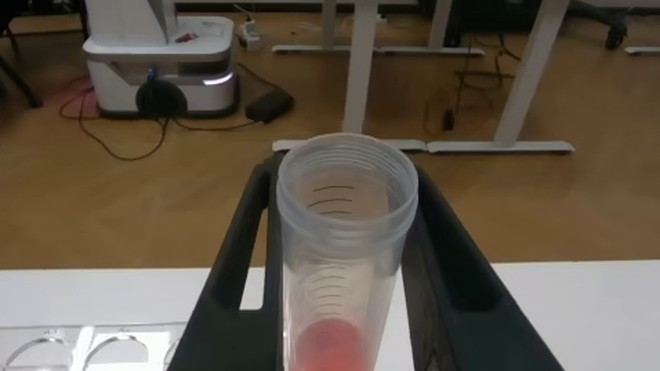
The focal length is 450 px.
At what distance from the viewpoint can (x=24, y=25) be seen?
240.8 cm

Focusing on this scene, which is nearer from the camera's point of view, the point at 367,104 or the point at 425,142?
the point at 425,142

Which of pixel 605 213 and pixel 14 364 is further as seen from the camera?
pixel 605 213

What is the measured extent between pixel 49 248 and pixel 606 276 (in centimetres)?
136.3

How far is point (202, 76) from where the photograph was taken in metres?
1.765

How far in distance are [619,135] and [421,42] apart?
1.169 metres

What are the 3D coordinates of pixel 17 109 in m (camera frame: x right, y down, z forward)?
(-1.330, -0.324, 1.803)

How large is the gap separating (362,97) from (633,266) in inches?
50.50

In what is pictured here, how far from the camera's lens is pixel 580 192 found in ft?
5.417

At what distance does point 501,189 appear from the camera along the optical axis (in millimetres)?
1629

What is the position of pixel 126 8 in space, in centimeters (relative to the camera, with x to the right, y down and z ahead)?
(-75.3, -65.4, 160.2)

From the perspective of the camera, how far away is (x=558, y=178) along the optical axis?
5.608 feet

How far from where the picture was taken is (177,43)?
5.702 ft

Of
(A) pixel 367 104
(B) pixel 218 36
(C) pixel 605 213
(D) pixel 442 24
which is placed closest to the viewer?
(C) pixel 605 213

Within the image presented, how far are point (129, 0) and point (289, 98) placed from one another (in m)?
0.721

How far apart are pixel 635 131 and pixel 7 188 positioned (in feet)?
8.194

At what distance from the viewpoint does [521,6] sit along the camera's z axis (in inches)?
109.79

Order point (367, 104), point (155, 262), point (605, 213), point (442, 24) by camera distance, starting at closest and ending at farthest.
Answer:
point (155, 262), point (605, 213), point (367, 104), point (442, 24)

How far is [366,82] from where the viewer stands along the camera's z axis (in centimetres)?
155.3

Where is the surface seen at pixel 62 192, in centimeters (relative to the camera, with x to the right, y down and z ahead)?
(-89.4, 2.3, 142.9)

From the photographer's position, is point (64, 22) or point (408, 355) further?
point (64, 22)

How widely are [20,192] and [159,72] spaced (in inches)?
26.32

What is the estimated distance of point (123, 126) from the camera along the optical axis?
175.8cm
